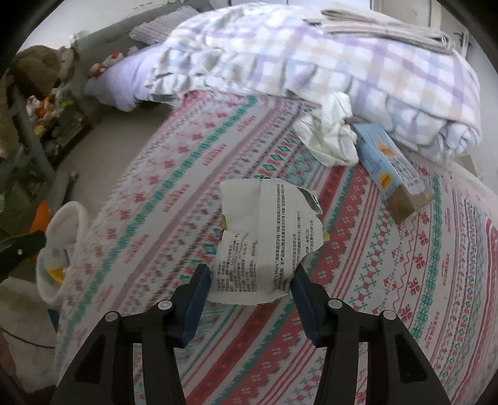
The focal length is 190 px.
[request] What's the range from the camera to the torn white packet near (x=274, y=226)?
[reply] about 11.3 cm
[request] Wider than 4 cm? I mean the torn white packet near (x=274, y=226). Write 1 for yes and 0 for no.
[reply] 1
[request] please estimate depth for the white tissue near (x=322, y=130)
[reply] about 17.1 cm
